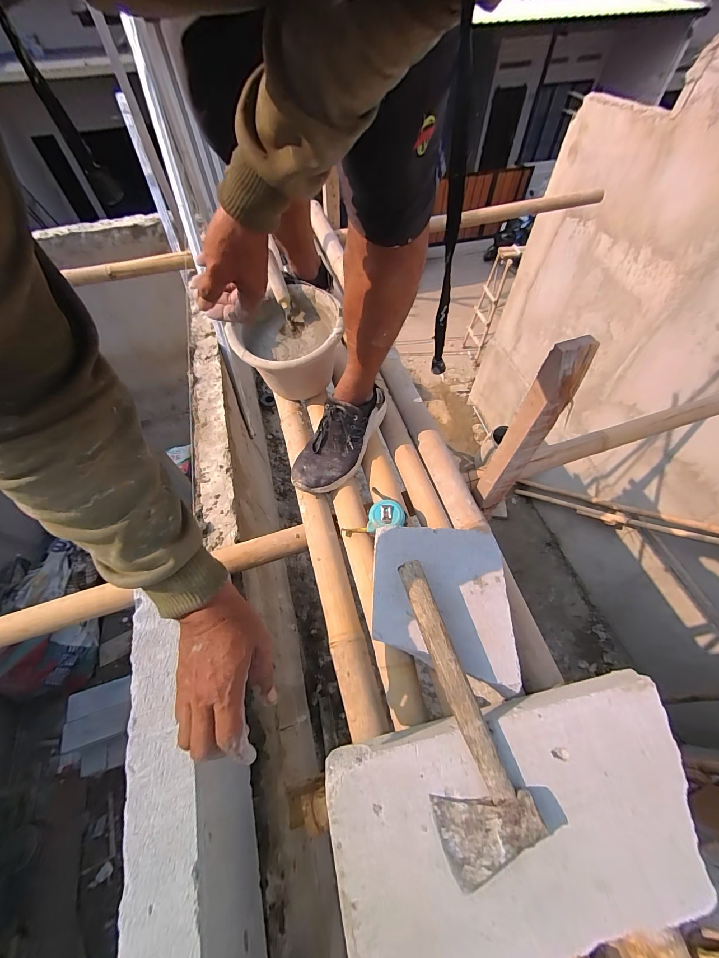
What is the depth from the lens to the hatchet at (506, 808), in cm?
42.0
